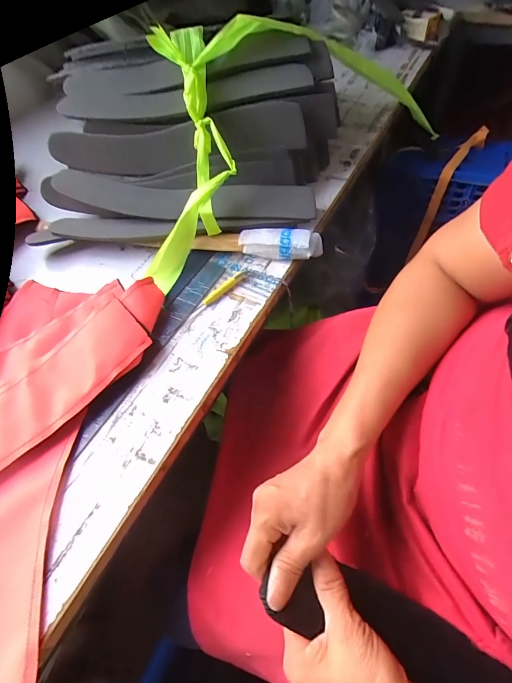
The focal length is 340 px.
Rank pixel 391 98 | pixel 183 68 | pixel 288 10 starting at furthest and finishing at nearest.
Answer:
1. pixel 288 10
2. pixel 391 98
3. pixel 183 68

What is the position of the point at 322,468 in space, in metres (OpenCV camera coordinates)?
(0.055, 0.105, 0.283)

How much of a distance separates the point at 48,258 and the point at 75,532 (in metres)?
0.44

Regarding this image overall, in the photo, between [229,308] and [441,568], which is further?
[229,308]

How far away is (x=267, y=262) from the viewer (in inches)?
20.20

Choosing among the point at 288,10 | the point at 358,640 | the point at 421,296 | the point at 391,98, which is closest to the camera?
the point at 358,640

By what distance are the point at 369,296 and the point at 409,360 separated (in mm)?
667

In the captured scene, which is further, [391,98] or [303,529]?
[391,98]

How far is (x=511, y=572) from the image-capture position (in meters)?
0.23

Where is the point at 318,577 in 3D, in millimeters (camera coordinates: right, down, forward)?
(49, 184, 268)

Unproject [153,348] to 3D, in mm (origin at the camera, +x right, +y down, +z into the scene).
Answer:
(-134, 9, 450)

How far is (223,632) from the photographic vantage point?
34.6 cm

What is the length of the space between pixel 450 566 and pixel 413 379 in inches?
5.87

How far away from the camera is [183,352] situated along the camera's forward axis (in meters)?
0.45

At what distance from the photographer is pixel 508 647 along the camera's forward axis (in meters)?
0.24

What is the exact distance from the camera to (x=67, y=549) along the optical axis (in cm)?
33.4

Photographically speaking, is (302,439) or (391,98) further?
(391,98)

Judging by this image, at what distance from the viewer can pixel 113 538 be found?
0.34m

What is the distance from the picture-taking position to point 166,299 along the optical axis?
0.49m

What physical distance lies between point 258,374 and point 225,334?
0.07 metres

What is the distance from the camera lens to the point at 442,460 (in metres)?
0.27

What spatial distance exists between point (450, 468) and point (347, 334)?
230 millimetres

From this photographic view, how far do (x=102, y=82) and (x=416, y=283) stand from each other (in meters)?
0.58
